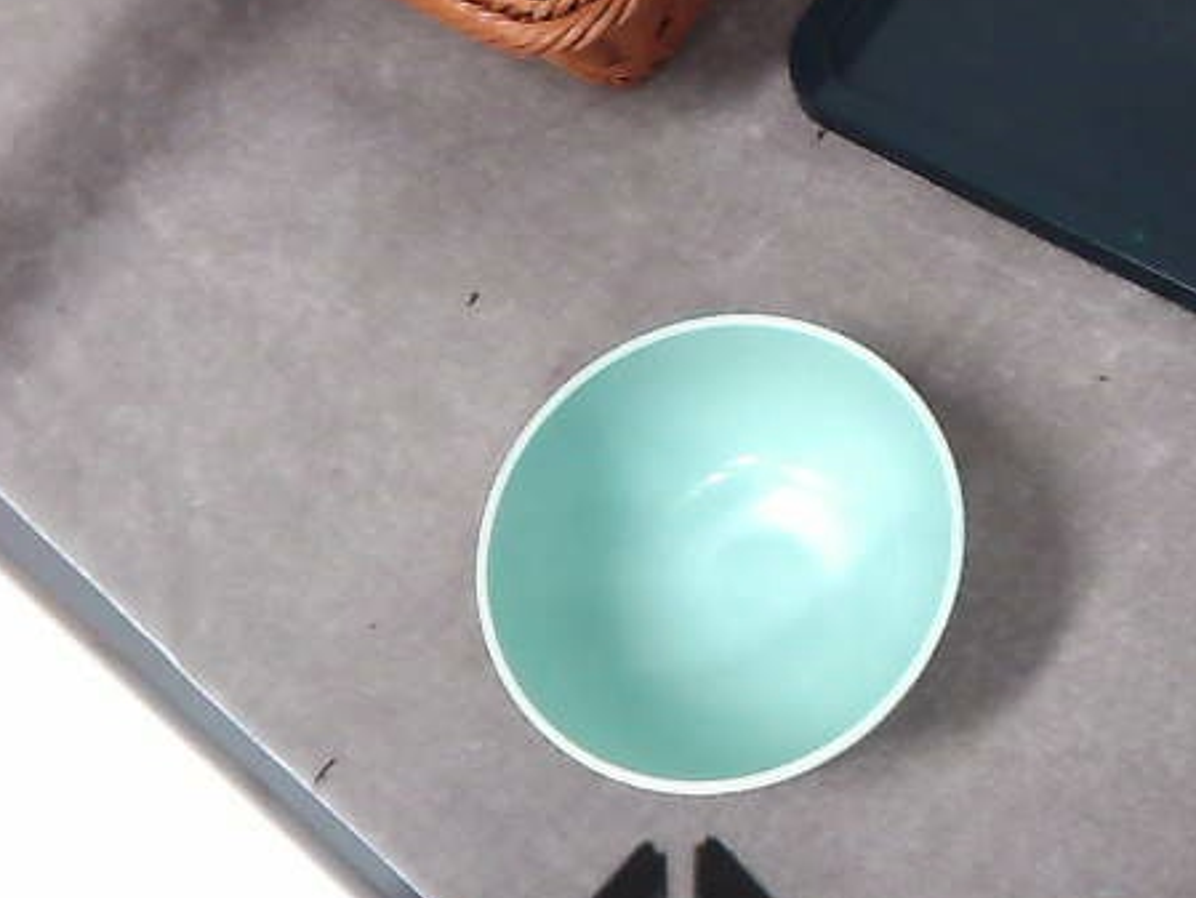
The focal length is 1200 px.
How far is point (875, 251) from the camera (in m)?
0.356
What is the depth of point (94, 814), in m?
0.380
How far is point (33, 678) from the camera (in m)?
0.402
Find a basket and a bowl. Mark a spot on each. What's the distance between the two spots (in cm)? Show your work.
Basket: pixel (608, 25), depth: about 33.5 cm
Bowl: pixel (720, 555), depth: about 34.4 cm
Difference across the image: about 15.0 cm
Depth difference = 34.4 - 33.5 = 0.9 cm
Distance = sqrt(difference across the image^2 + depth difference^2) = sqrt(15.0^2 + 0.9^2) = 15.0 cm
